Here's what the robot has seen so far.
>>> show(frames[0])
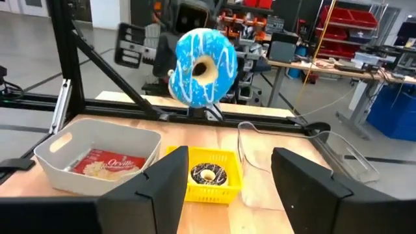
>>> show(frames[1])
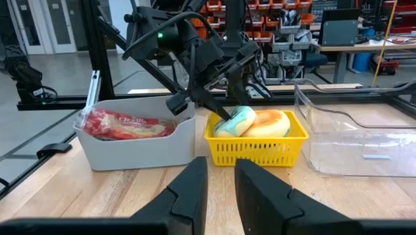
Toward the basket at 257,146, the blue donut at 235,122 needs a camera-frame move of 0.031 meters to the right, 0.037 meters down and 0.013 meters back.
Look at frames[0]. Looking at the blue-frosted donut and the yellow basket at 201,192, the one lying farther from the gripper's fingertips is the yellow basket.
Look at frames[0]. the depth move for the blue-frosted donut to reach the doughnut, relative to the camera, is farther
